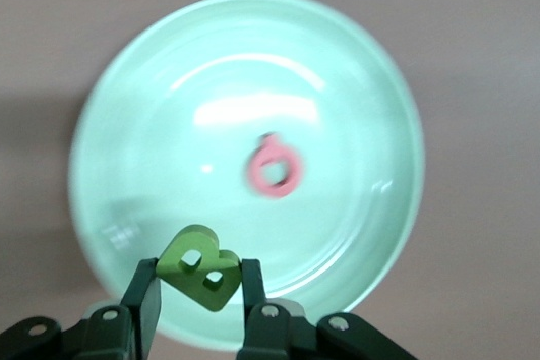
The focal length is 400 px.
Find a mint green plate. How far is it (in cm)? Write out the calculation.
Position in the image: (239, 68)
Edge pixels: (77, 128), (423, 175)
Size in the image = sqrt((423 - 77)^2 + (175 - 128)^2) = 349 px
Actual size ≈ 19.5 cm
Depth = focal length * actual size / size in the image = 400 * 19.5 / 349 = 22.3 cm
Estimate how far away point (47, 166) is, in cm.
21.4
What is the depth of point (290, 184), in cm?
23.2
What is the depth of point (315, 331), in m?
0.111
